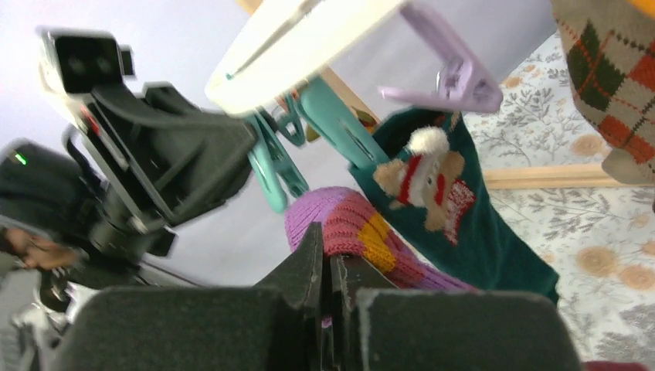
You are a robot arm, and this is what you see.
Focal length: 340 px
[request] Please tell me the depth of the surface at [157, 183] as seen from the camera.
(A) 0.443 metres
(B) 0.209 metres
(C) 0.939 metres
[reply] B
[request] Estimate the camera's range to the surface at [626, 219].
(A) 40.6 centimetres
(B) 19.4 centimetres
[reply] A
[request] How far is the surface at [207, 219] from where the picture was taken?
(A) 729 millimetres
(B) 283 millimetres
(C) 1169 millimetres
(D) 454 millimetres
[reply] A
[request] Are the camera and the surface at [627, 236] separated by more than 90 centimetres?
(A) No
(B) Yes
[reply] A
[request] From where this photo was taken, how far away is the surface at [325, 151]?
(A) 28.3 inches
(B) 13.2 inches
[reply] A
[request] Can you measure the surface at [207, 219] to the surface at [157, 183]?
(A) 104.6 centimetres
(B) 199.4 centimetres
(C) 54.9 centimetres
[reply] C
